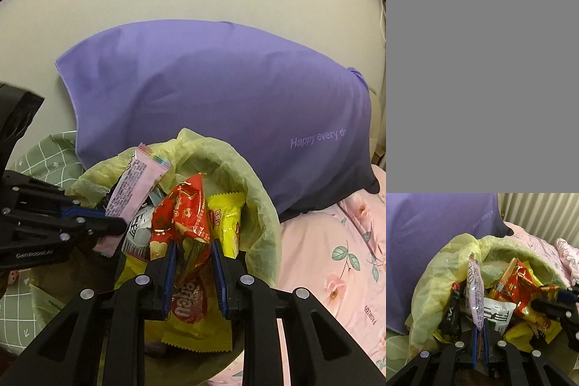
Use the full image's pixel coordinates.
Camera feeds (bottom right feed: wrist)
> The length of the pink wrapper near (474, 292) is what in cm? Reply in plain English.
6.4 cm.
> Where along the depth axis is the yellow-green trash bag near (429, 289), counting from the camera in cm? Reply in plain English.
Its depth is about 9.3 cm.
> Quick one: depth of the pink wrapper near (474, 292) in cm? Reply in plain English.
I'd say 10.1 cm.
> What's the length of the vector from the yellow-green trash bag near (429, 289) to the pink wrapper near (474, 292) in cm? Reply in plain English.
Roughly 4.2 cm.
